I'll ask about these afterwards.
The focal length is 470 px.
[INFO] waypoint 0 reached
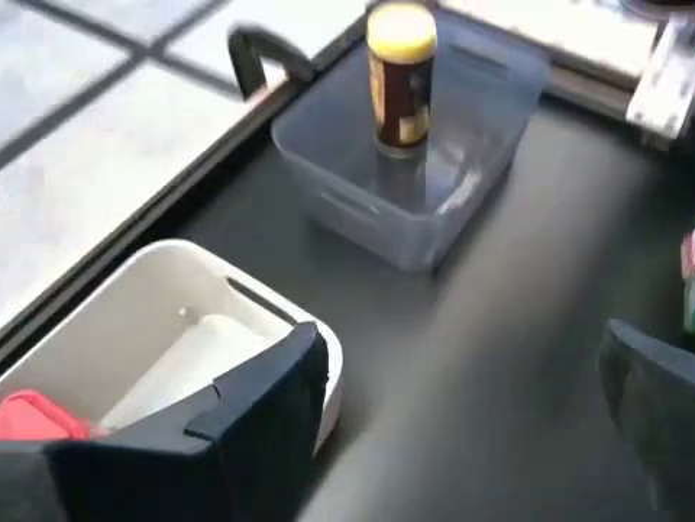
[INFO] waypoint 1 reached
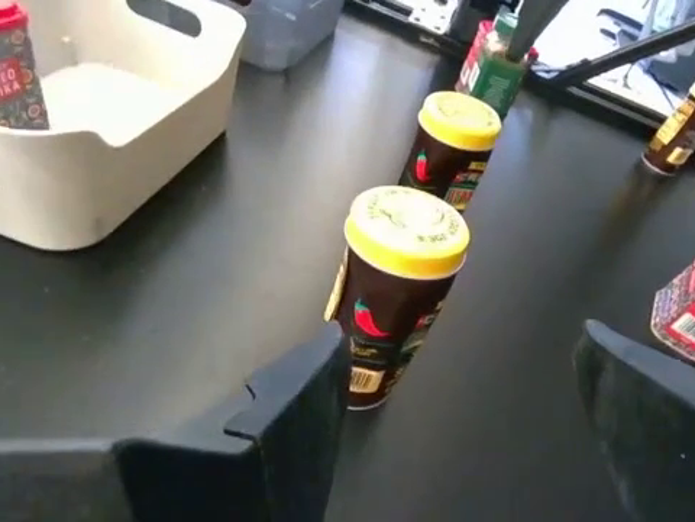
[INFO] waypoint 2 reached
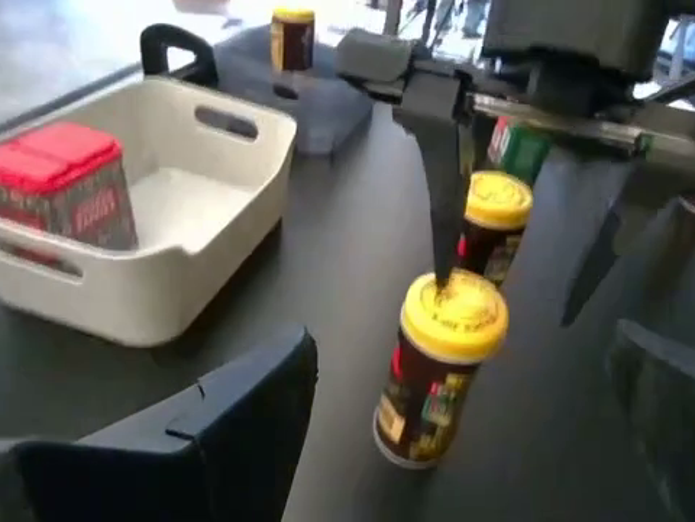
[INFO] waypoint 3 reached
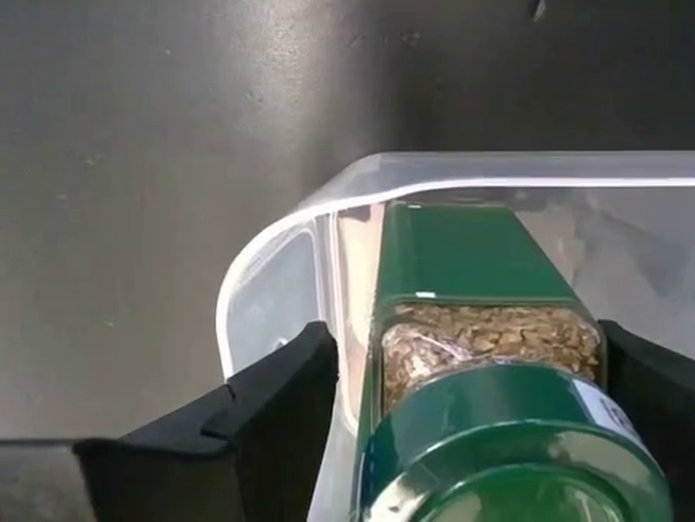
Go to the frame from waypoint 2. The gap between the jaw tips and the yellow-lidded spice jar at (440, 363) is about 4 in.
